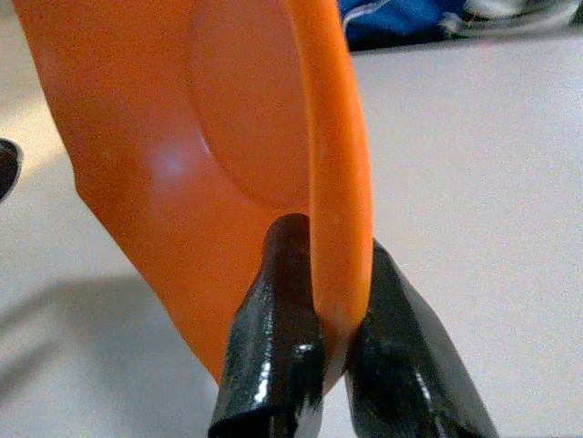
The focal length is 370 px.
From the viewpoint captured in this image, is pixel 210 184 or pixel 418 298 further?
pixel 210 184

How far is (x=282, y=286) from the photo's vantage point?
6.4cm

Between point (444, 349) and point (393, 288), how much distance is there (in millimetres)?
12

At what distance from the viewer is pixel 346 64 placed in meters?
0.058

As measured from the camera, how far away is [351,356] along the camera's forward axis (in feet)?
0.209

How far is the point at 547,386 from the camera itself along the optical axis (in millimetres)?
182

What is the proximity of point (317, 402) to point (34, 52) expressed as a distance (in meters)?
0.203

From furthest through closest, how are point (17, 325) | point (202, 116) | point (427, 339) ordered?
point (17, 325) > point (202, 116) > point (427, 339)

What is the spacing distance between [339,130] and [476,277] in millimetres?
221

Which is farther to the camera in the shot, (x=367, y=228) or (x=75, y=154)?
(x=75, y=154)

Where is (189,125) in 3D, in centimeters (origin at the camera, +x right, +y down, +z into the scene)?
(-5.0, -4.3, 17.9)

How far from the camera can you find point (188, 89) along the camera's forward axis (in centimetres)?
17.0

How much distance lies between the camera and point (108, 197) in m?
0.207

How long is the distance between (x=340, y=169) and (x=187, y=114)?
0.140 meters

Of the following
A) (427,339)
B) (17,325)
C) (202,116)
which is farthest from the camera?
(17,325)

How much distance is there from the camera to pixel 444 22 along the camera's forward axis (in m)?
0.633

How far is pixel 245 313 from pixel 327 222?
0.021m

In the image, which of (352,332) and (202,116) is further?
(202,116)

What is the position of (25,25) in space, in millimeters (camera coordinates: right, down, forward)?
(-122, -86, 169)

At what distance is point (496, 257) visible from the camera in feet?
0.813

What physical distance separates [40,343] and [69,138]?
0.178 m

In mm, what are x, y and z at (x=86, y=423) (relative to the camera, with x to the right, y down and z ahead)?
(-122, 125, 219)

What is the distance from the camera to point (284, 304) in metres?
0.060
